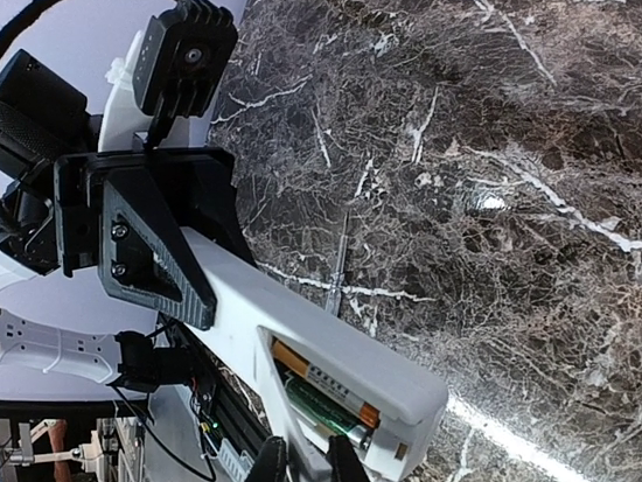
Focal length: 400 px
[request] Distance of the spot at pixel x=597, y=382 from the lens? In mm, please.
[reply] The camera is 198 millimeters from the spot at pixel x=597, y=382.
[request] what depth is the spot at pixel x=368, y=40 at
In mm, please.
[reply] The spot at pixel x=368, y=40 sits about 391 millimeters away.
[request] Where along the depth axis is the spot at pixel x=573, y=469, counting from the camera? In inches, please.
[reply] 7.7 inches or so.
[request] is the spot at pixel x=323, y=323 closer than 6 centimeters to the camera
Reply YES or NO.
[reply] NO.
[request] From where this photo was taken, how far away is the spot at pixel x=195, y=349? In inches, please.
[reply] That's 24.1 inches.
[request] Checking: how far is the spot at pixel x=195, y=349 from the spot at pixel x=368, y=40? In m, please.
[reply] roughly 0.518 meters
